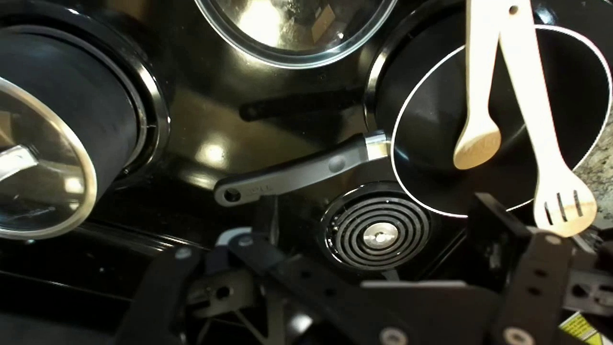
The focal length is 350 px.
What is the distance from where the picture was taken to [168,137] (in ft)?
1.431

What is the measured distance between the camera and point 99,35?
35.7 centimetres

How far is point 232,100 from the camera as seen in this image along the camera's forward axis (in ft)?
1.362

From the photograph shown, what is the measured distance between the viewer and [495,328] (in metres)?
0.072

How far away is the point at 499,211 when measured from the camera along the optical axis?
0.457 feet

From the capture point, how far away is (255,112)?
0.425m

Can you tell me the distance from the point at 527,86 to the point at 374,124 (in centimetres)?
16.8

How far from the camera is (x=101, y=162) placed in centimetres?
32.3

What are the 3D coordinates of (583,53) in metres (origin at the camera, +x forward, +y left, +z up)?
(0.307, -0.240, 0.105)

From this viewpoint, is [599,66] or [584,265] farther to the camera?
[599,66]

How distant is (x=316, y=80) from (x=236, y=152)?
0.139 metres

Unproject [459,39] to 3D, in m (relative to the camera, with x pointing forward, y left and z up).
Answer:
(0.308, -0.132, 0.118)

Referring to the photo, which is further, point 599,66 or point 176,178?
point 176,178

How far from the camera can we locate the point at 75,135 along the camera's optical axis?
0.290 meters

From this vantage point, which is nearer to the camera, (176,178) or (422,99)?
(422,99)

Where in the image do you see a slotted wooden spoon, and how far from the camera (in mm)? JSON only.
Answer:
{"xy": [565, 206], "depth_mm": 374}

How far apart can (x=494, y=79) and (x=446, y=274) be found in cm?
33.6

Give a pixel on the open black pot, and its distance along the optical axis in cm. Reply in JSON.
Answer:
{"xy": [416, 143], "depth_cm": 43.6}

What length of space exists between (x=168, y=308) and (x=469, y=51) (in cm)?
29.7
